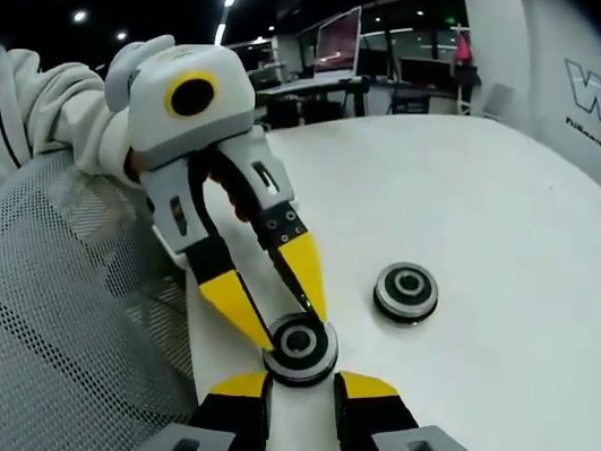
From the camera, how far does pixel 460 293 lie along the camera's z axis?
0.143 m

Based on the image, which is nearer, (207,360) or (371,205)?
(207,360)

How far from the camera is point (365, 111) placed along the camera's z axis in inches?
30.12

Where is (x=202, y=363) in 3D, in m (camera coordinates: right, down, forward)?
(-0.065, 0.088, 0.127)

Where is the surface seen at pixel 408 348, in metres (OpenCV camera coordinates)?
(0.065, 0.073, 0.119)

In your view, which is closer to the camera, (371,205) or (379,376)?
(379,376)

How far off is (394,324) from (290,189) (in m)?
0.106

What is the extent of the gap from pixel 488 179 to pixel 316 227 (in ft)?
0.954

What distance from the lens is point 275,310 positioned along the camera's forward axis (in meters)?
0.157

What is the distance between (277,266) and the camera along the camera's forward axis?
131mm

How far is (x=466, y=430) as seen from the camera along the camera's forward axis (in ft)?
0.223

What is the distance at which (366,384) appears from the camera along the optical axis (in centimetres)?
8.0

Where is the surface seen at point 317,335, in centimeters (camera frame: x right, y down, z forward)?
(0.9, 5.8, 11.8)

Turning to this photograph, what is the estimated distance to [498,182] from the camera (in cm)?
27.3

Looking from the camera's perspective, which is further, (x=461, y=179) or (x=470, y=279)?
(x=461, y=179)

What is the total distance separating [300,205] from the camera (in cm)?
26.0

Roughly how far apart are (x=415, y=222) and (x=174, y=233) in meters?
0.205

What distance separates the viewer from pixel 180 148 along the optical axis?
125 millimetres

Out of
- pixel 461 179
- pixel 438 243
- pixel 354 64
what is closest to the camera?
pixel 438 243

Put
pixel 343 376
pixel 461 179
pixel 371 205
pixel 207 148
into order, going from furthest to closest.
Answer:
1. pixel 461 179
2. pixel 371 205
3. pixel 207 148
4. pixel 343 376

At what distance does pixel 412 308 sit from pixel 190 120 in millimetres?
164

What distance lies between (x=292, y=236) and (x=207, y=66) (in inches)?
4.04

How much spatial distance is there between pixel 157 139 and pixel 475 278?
0.780 feet
